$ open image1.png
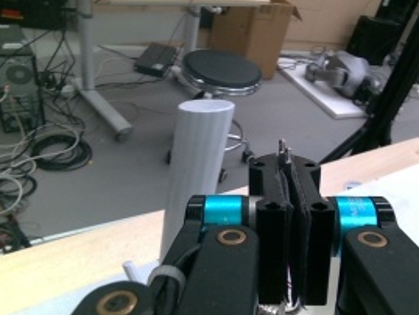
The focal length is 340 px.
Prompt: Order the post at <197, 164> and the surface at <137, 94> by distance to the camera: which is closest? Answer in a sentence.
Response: In the depth comparison of the post at <197, 164> and the surface at <137, 94>, the closer one is the post at <197, 164>.

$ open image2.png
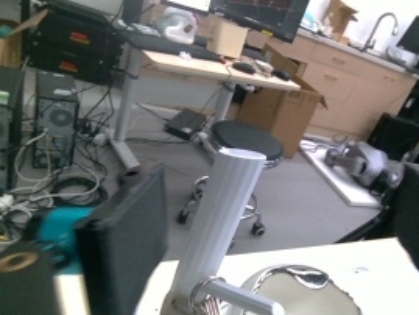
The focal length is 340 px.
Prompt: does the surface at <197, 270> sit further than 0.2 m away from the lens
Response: no

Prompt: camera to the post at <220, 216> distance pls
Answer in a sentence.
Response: Looking through the camera, the post at <220, 216> is about 0.15 m away.

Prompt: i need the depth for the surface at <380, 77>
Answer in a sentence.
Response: From the viewpoint of this photo, the surface at <380, 77> is 2.98 m away.

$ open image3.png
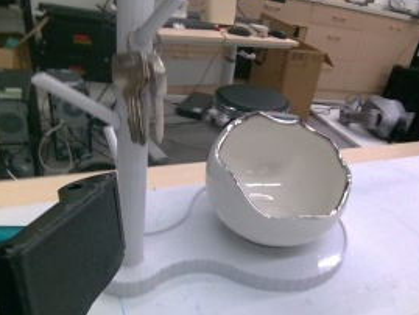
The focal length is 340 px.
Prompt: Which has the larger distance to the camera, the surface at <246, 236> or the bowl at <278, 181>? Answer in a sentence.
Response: For the surface at <246, 236> versus the bowl at <278, 181>, the deeper object is the bowl at <278, 181>.

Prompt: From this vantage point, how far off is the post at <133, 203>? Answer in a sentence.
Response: The z-distance from the camera to the post at <133, 203> is 0.25 m.

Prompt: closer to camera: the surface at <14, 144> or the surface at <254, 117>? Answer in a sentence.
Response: The surface at <14, 144> and the surface at <254, 117> differ in depth, and the closer of them is the surface at <254, 117>.

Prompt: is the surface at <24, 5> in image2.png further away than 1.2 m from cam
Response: yes

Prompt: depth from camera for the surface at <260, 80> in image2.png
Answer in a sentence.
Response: The distance between the lens and the surface at <260, 80> in image2.png is 1.52 m.

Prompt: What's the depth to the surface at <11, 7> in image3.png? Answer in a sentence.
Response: Seen from the camera, the surface at <11, 7> in image3.png lies at a depth of 2.47 m.

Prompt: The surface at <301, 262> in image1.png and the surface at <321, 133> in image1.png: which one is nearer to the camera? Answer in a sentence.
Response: Comparing the surface at <301, 262> in image1.png and the surface at <321, 133> in image1.png, the smaller distance from the camera belongs to the surface at <301, 262> in image1.png.

